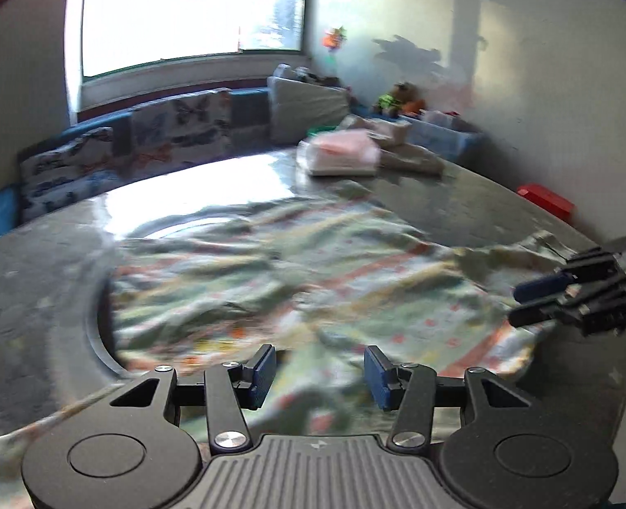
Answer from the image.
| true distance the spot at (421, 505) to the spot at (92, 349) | 264 mm. |
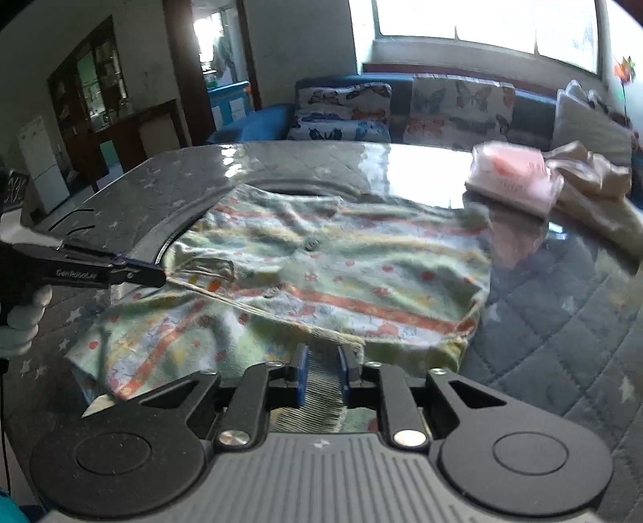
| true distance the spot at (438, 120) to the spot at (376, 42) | 1170 mm. |
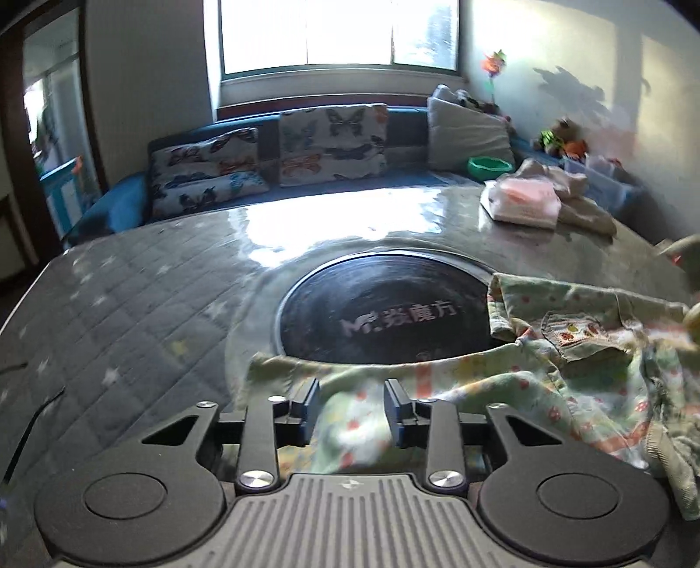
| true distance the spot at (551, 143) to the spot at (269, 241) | 2023 mm. |
